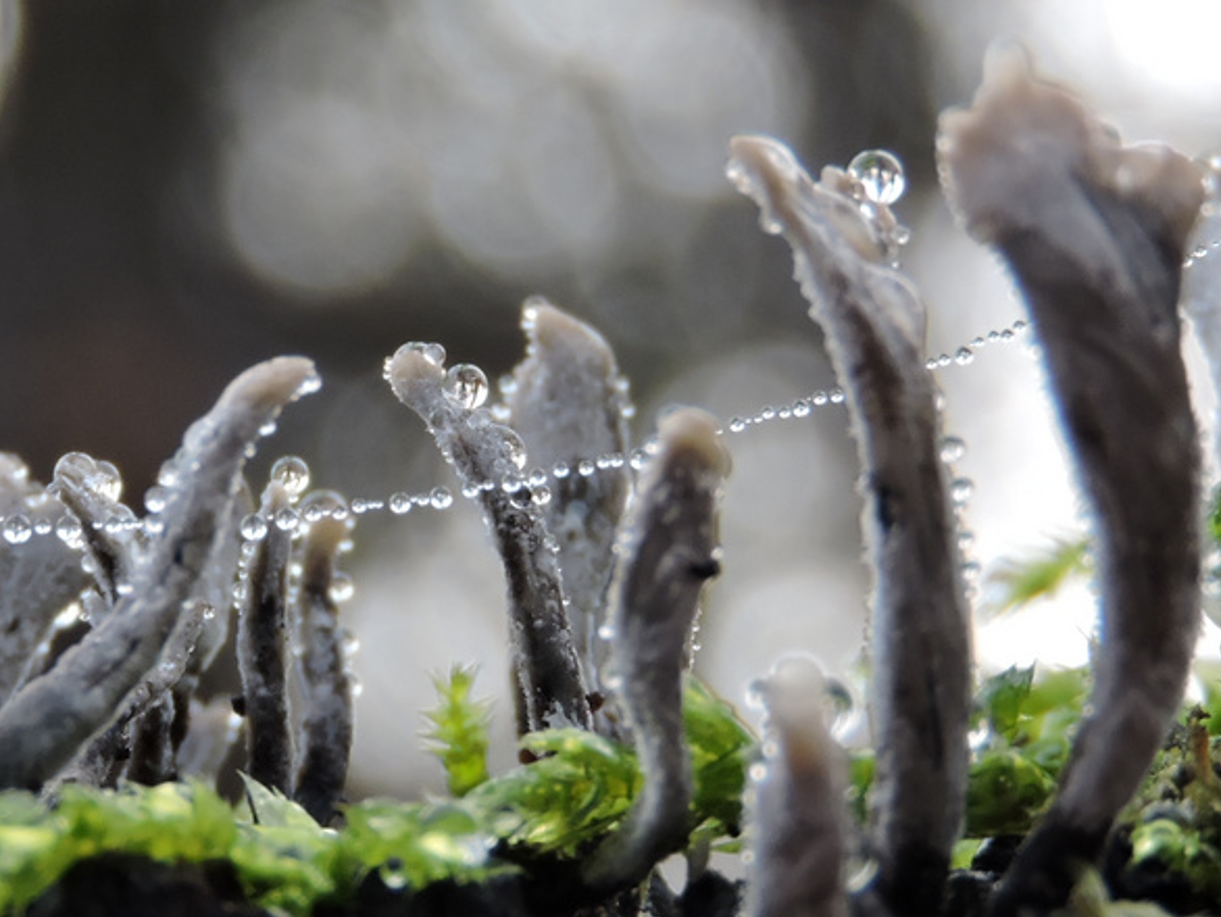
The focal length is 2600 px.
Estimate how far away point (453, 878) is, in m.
0.074
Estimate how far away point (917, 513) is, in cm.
7.3
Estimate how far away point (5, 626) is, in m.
0.087
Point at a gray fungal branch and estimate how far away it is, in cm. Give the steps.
Pixel: (1105, 403)
Edges: (1019, 55), (1099, 847)
Span in pixels = sqrt((1099 - 1019)**2 + (847 - 55)**2) = 796 px
Physical span ~ 2.1 cm
Distance = focal length * physical span / span in pixels = 2600 * 2.1 / 796 = 6.9 cm
